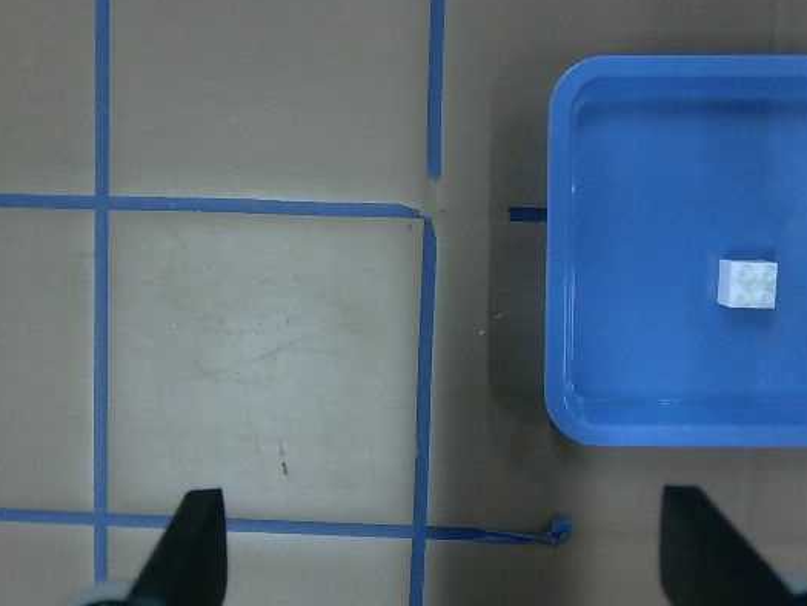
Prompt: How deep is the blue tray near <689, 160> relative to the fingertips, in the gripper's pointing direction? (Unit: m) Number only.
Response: 0.353

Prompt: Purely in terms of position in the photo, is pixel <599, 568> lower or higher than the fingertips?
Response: lower

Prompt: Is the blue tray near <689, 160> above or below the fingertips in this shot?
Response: above

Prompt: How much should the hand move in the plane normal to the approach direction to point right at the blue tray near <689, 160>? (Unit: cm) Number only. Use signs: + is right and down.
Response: 19.9, -7.6

